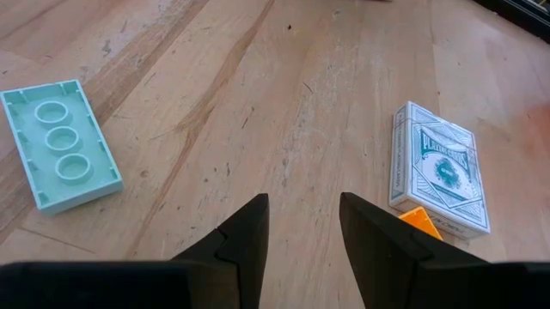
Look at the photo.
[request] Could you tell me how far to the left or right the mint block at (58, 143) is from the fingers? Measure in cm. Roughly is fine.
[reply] From here, 11cm to the left.
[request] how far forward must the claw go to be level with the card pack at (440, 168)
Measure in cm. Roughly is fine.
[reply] About 8cm, forward only.
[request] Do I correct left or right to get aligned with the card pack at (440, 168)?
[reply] Confirmed: right.
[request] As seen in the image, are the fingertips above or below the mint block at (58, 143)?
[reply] The fingertips appear below the mint block at (58, 143) in the image.
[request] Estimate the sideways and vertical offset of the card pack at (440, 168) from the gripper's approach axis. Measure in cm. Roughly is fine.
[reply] It's 11cm to the right and 2cm down in the gripper's frame.
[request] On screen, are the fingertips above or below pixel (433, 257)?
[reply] The fingertips appear above pixel (433, 257) in the photo.
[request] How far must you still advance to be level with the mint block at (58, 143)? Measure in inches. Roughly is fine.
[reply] It's 1in.
